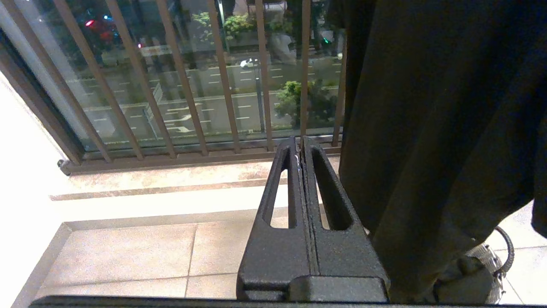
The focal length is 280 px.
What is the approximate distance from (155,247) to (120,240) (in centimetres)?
16.3

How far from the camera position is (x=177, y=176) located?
1.06 m

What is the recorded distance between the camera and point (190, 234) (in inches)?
46.41

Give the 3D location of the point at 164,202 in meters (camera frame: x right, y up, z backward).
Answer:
(-0.450, -0.185, -1.129)

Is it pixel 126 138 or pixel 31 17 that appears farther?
pixel 126 138

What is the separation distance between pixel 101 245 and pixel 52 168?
36.2 cm

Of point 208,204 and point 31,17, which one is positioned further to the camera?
point 208,204

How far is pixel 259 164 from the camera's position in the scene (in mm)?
1081

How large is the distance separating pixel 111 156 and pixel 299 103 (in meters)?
0.74

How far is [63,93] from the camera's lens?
2.893ft

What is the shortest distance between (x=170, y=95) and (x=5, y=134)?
1.728 feet

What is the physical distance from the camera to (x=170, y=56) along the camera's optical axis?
0.83m

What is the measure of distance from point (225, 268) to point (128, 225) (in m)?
0.48

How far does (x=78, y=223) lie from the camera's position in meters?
1.17

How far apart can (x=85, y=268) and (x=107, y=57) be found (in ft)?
2.69

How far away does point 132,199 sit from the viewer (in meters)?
1.10

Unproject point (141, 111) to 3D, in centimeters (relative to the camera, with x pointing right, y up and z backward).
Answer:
(-46.0, 15.6, -95.3)

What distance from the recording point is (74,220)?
1.16 m

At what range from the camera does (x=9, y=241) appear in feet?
3.13

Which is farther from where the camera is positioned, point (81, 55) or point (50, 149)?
point (50, 149)

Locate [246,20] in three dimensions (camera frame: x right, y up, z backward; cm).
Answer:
(-8.3, 37.8, -77.9)
